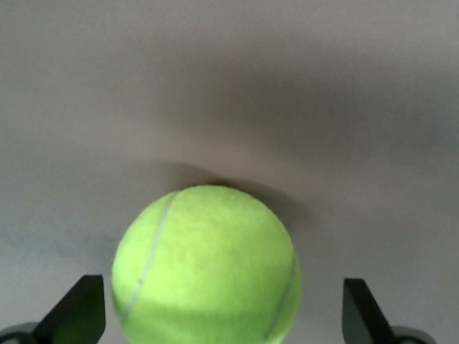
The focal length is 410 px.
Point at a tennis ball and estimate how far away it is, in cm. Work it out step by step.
Pixel: (207, 279)
Edge pixels: (118, 313), (294, 254)
Span in the image = √((294 − 118)² + (313 − 254)²) = 186 px
True span ≈ 6.0 cm
Depth = focal length × true span / span in the image = 410 × 6.0 / 186 = 13.2 cm
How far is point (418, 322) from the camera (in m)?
0.19
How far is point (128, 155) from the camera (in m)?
0.15
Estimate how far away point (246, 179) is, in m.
0.15
